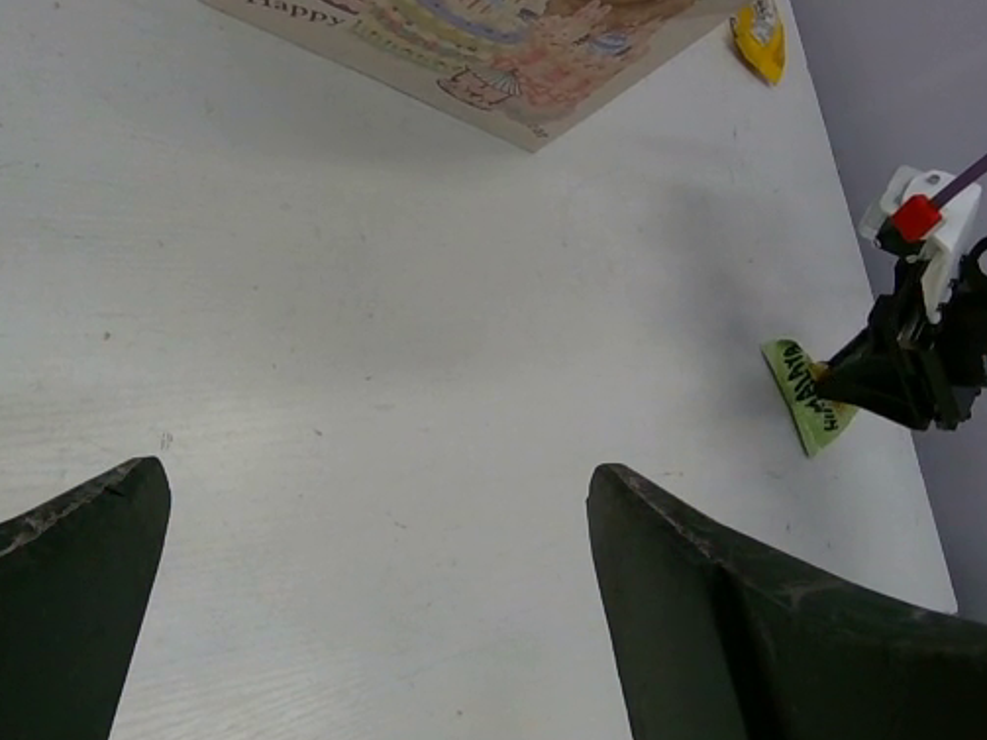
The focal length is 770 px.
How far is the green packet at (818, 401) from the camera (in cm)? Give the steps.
True size ~ 7.7 cm
Endpoints: (791, 339), (834, 438)
Size in pixels = sqrt((834 - 791)**2 + (438 - 339)**2) = 108 px
Distance from the camera = focal length * true size / size in pixels = 770 * 7.7 / 108 = 54.9 cm
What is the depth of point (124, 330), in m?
0.296
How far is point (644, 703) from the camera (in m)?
0.115
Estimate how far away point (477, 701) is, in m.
0.350
